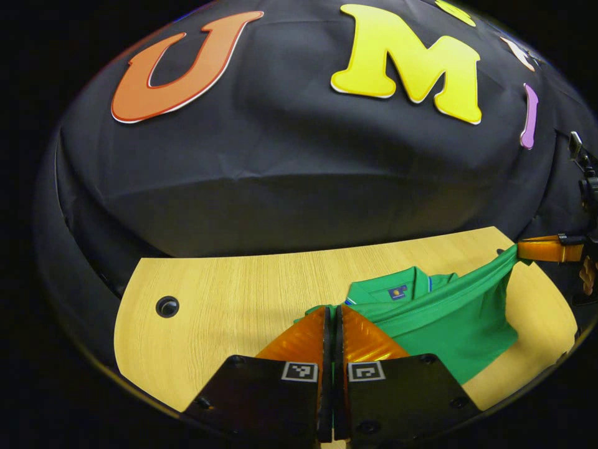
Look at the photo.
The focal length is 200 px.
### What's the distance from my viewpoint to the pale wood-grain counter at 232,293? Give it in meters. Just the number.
0.314

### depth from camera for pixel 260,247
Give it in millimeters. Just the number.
398

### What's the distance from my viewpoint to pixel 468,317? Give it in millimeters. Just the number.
204

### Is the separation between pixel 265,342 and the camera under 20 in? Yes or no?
yes

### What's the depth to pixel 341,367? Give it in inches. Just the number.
2.6

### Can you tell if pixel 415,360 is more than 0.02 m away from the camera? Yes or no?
yes

